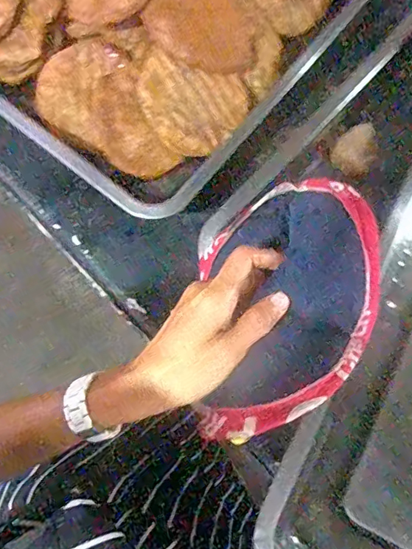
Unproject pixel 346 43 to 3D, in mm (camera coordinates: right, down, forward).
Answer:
(138, -226, 458)

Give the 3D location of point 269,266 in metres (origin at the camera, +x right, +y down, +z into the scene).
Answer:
(0.045, -0.006, 0.339)

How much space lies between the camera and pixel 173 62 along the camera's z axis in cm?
44.4

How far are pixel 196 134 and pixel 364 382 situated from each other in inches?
10.77

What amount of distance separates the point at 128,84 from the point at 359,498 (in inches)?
16.09

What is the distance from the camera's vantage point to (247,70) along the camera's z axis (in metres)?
0.47

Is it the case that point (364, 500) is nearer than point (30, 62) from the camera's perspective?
Yes

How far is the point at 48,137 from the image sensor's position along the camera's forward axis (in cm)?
47.3

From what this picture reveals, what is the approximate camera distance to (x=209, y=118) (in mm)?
464

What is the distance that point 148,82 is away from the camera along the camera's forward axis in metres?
0.45

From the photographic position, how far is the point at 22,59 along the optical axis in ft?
1.61

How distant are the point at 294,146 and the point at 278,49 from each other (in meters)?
0.13

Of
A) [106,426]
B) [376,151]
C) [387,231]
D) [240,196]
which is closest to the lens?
[106,426]

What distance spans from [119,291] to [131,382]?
0.557 ft

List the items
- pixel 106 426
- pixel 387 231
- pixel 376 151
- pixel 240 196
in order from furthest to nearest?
pixel 376 151 → pixel 240 196 → pixel 387 231 → pixel 106 426

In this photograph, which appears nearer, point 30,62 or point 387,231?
point 387,231

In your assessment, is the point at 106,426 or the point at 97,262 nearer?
the point at 106,426

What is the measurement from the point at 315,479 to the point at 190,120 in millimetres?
330

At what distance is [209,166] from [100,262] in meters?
0.14

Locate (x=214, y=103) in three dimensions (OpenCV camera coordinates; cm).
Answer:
(0.9, -16.6, 46.3)

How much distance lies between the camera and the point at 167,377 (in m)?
0.31

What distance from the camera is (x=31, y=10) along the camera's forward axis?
0.47 m

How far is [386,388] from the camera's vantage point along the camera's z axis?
377 millimetres
